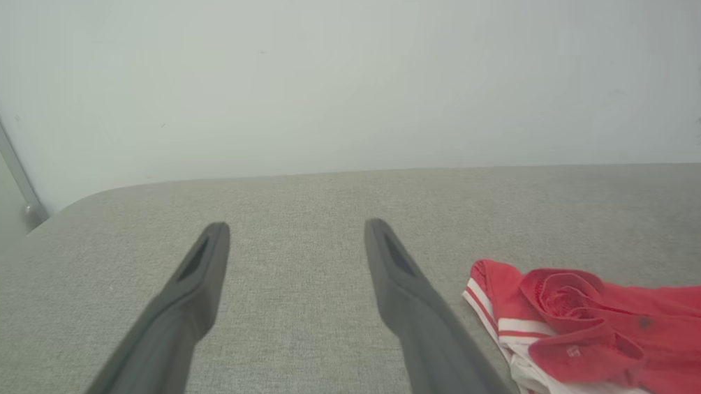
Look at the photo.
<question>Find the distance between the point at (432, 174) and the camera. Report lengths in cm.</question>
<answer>Approximately 48.5 centimetres</answer>
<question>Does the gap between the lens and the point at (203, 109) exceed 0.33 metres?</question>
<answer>Yes</answer>
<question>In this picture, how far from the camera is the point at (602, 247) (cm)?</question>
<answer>Approximately 32.7 centimetres</answer>
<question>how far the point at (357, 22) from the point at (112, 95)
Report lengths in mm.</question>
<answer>Approximately 484 millimetres</answer>
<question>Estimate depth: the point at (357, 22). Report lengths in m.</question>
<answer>Approximately 0.586 metres</answer>
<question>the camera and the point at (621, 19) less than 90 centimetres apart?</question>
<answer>Yes</answer>
